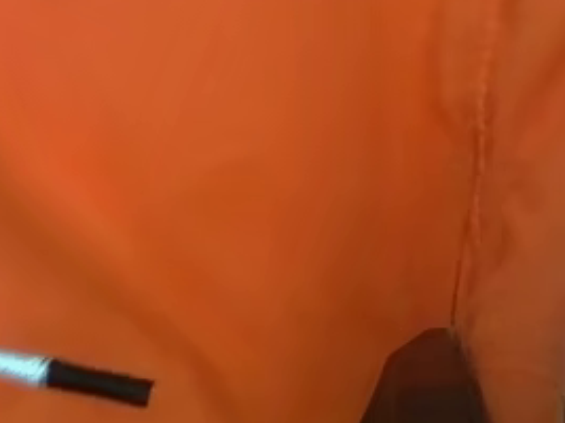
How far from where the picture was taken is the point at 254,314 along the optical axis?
3.70 inches

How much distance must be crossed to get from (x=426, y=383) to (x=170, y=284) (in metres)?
0.036

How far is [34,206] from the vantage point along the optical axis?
101 mm

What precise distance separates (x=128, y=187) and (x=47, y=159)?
10 mm

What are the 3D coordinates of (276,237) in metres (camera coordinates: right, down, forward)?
(-0.001, 0.003, 0.096)

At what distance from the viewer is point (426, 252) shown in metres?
0.089

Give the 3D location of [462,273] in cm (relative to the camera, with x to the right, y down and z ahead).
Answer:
(1.8, 0.6, 8.4)

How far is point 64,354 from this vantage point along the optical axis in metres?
0.096

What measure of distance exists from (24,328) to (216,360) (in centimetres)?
2.2

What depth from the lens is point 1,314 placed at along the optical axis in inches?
3.88

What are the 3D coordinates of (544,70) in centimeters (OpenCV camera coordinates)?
(2.7, -1.5, 8.6)

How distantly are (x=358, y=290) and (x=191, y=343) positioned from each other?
0.76 inches

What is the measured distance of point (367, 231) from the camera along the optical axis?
0.093 metres

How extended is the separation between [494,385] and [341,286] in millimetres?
25

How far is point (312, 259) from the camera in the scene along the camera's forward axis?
0.310 ft

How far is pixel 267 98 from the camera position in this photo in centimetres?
9.9

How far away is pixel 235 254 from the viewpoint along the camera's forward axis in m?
0.096

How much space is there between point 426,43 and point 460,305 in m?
0.030
